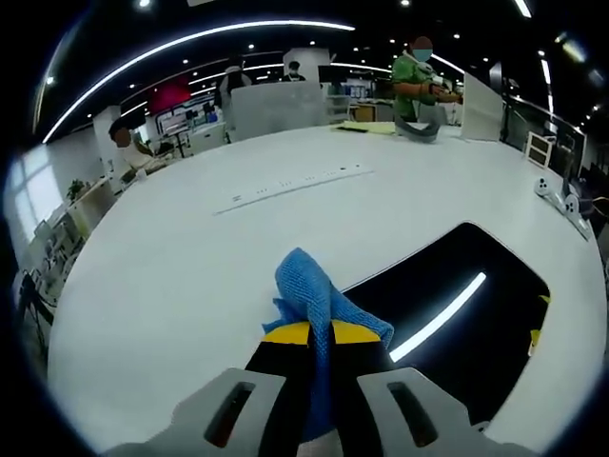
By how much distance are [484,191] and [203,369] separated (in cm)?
47.9

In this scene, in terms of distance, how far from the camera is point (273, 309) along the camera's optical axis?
0.15 metres

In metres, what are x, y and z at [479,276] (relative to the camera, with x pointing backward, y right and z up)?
(-0.141, 0.154, -0.041)

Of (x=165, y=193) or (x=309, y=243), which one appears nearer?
(x=309, y=243)

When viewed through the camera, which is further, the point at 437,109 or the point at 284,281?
the point at 437,109

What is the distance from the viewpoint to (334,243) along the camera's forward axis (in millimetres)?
206

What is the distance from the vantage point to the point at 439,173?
342mm

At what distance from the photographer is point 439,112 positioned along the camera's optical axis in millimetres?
1138

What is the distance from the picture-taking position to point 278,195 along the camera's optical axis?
0.30 metres

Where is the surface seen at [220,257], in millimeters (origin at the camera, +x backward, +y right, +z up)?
(-202, -105, -27)

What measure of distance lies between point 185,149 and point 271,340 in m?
3.30

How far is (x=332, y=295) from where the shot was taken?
0.401ft

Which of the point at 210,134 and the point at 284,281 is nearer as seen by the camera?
the point at 284,281

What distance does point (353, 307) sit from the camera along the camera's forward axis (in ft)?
0.40

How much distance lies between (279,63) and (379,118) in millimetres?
3378

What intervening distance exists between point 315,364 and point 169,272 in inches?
7.77

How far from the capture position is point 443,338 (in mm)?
107
